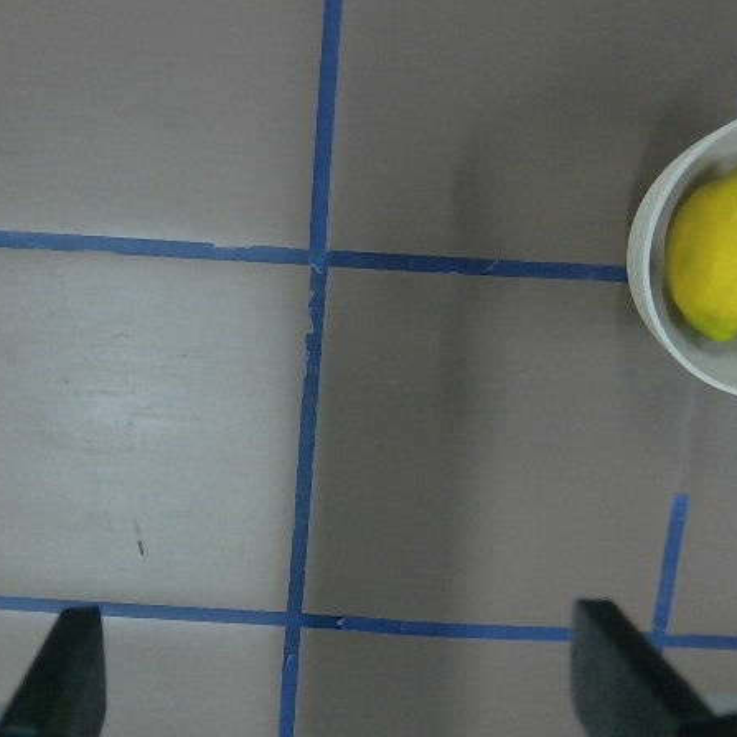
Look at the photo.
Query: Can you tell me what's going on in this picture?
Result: A camera looks down at a grayish surface marked with a grid of blue lines, with a white bowl holding a yellow, lemon-like object at the right edge and two dark gripper fingers at the bottom.
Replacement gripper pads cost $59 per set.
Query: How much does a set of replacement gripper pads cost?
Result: $59 per set
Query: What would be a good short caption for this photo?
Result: A yellow object in a white bowl on a blue-lined surface.
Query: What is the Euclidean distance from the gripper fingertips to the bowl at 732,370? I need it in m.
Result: approximately 0.362 metres
